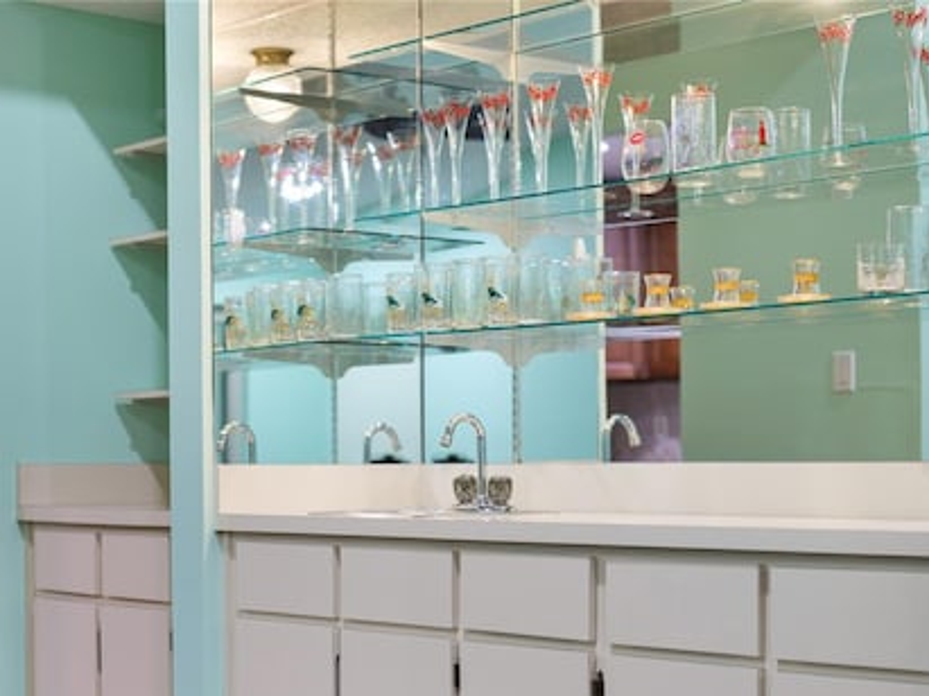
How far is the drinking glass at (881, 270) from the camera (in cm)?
322.7
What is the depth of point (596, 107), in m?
3.684
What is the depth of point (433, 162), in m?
3.928
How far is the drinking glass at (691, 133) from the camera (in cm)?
346.5
